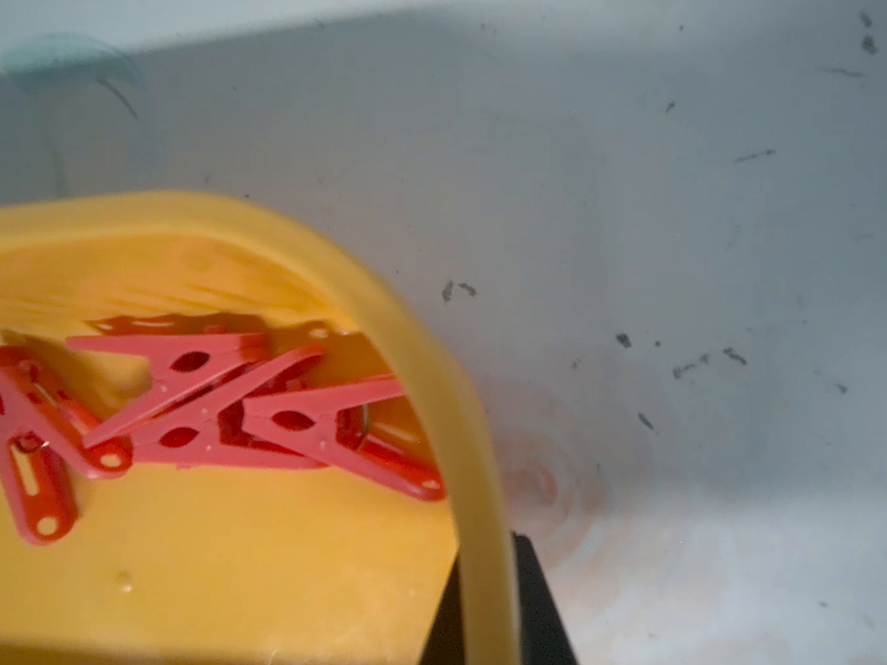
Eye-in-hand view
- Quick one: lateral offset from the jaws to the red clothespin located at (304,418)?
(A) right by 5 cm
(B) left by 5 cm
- B
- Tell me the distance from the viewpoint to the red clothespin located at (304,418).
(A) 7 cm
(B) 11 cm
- B
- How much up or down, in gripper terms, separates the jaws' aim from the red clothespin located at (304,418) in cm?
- Up by 1 cm.
